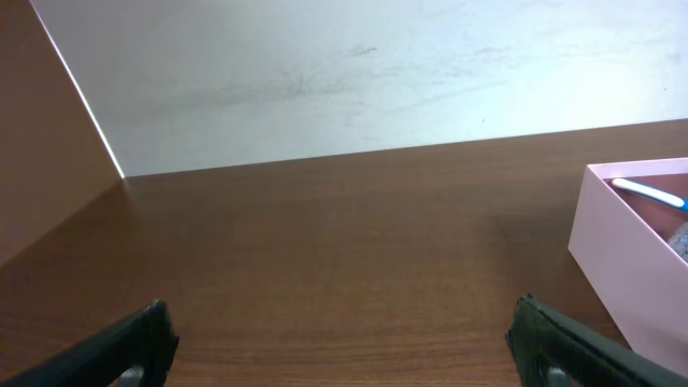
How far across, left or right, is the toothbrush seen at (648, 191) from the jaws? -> 0.251 m right
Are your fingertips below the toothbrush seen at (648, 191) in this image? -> yes
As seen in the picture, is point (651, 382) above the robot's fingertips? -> no
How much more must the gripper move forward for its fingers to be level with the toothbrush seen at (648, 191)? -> 0.188 m
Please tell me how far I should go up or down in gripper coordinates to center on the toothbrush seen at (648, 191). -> 0.051 m down
